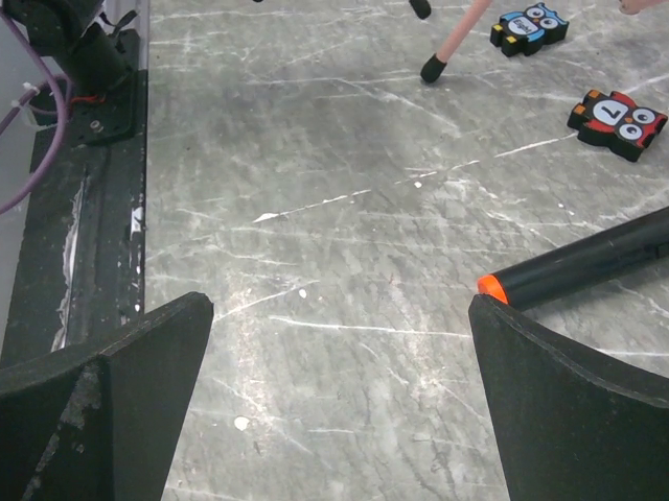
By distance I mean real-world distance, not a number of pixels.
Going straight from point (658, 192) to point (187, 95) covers 48.5 centimetres.
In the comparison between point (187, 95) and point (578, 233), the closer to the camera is point (578, 233).
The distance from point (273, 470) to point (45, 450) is 25.6 centimetres.
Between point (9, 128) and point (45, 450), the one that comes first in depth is point (45, 450).
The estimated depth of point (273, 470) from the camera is 30.5 centimetres.
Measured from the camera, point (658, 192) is 36.3 centimetres away.
